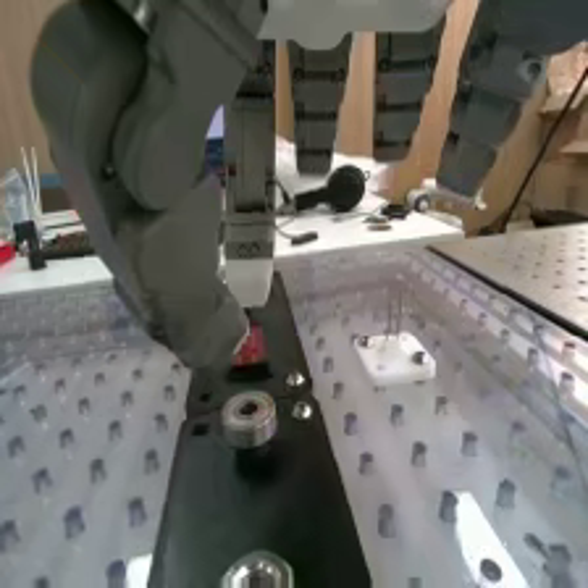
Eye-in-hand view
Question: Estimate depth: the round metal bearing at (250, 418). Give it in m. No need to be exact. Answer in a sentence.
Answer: The estimated depth of the round metal bearing at (250, 418) from the camera is 0.15 metres.

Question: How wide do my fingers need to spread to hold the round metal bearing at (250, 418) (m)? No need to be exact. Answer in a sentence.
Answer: The round metal bearing at (250, 418) is approximately 0.02 metres in width.

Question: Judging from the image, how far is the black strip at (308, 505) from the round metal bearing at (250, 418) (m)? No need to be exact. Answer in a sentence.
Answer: In the real scene, the black strip at (308, 505) and the round metal bearing at (250, 418) are separated by 0.03 metres, point to point.

